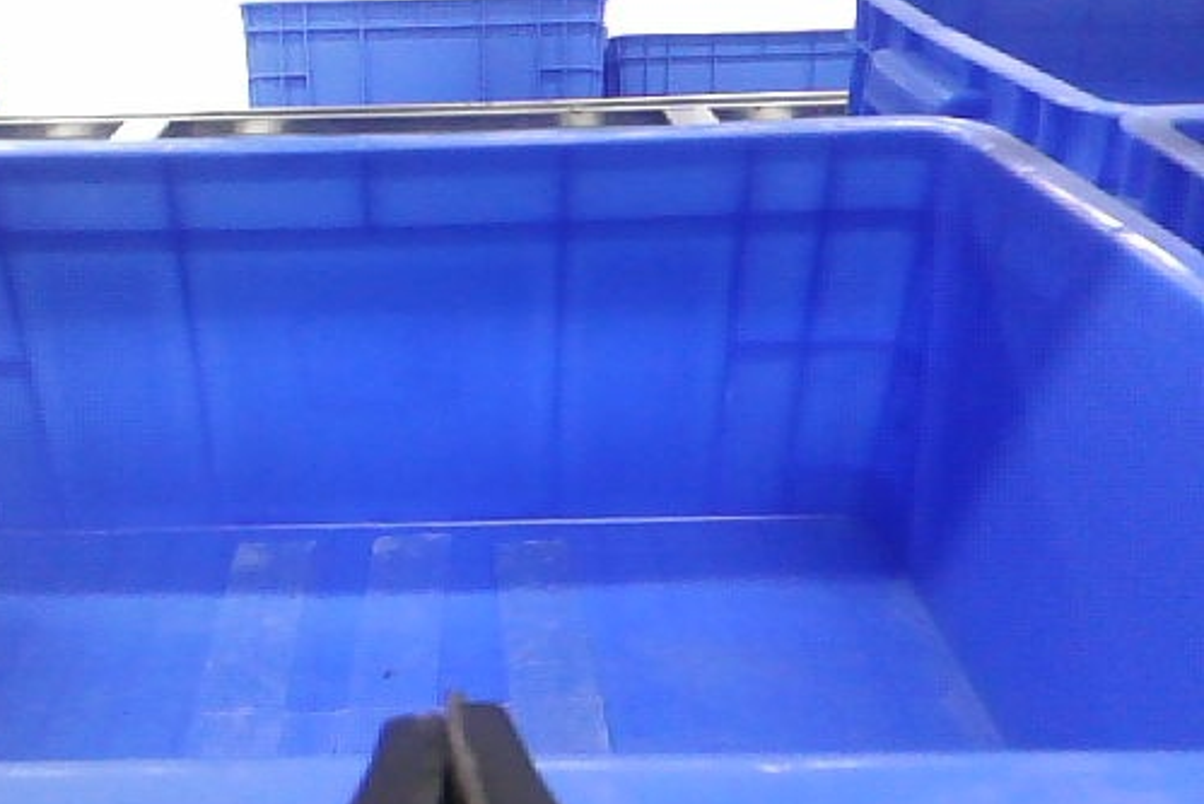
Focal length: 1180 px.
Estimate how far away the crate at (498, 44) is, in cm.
119.3
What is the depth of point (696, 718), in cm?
37.8
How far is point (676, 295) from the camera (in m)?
0.42
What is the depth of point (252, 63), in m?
1.21
